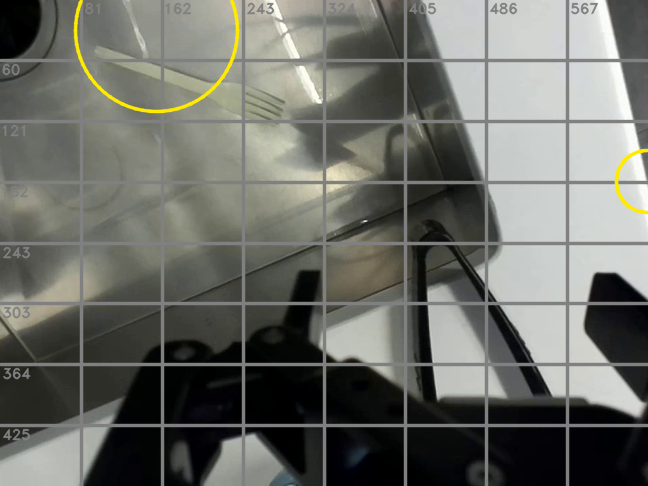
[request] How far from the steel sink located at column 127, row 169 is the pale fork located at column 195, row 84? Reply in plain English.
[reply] Somewhere around 10 cm.
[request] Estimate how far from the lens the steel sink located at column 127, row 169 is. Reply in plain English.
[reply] It's 44 cm away.
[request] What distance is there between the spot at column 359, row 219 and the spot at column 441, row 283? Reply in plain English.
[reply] Just about 18 cm.
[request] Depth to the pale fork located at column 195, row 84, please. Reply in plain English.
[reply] It's 41 cm away.
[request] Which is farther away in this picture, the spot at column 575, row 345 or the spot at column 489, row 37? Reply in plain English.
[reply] The farther one is the spot at column 575, row 345.
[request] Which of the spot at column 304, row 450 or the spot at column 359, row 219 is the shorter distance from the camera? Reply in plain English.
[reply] The spot at column 304, row 450 sits closer.
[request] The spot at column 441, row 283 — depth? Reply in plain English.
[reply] It's roughly 28 cm from the lens.
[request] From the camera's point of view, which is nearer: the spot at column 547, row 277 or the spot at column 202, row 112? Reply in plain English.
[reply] The spot at column 547, row 277, I think.
